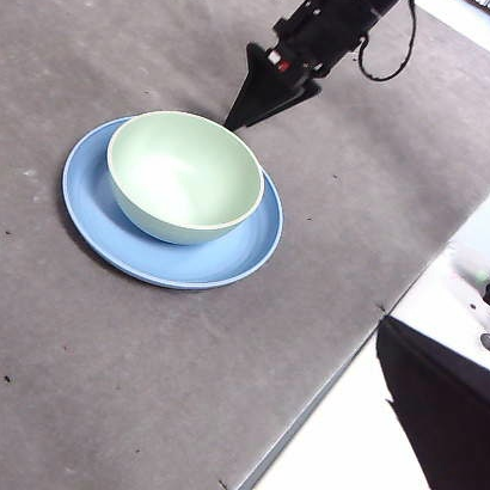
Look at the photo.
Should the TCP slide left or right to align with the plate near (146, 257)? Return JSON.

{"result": "left"}

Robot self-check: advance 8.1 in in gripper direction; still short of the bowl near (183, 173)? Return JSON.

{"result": true}

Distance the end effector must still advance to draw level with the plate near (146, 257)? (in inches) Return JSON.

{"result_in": 12.0}

